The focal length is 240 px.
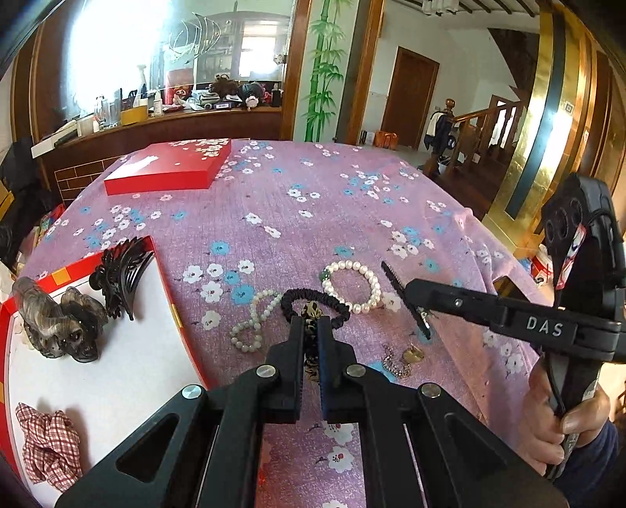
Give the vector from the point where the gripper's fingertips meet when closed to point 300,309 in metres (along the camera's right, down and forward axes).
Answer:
(-0.010, 0.010, 0.094)

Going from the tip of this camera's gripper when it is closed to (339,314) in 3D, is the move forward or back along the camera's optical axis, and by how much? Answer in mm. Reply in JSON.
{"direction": "forward", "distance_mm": 92}

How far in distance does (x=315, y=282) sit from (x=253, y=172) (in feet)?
1.016

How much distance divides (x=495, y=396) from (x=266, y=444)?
0.220 m

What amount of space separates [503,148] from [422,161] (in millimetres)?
1466

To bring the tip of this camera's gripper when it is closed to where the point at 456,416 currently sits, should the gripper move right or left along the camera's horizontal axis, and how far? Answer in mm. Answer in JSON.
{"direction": "right", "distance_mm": 43}

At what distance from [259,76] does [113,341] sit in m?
0.950

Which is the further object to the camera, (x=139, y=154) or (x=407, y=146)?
(x=407, y=146)

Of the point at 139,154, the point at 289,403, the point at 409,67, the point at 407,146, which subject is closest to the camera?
the point at 289,403

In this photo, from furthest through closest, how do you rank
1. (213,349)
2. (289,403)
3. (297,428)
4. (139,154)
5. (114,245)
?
(139,154)
(114,245)
(213,349)
(297,428)
(289,403)

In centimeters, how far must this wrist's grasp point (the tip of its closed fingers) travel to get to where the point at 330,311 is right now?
9.9

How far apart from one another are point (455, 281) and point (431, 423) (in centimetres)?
28.6

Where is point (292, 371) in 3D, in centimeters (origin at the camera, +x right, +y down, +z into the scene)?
(-0.7, 4.0, 8.1)

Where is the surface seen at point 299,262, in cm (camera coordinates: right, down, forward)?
(-1.4, 0.1, 27.3)

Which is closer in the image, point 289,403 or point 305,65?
point 289,403

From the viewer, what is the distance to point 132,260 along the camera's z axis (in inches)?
7.94

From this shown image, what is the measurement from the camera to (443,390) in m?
0.062

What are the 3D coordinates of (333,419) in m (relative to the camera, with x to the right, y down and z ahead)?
(0.007, 0.052, 0.067)

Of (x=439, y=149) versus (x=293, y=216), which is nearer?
(x=293, y=216)

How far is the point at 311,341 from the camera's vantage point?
11.6 cm

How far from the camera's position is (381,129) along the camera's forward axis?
385.7cm

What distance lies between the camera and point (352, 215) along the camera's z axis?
1.219ft

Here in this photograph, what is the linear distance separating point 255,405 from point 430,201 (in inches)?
21.16

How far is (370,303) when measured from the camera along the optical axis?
23.5 cm

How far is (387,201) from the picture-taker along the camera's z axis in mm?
437

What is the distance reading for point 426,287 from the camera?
147mm

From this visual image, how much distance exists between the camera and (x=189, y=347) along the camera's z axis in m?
0.169
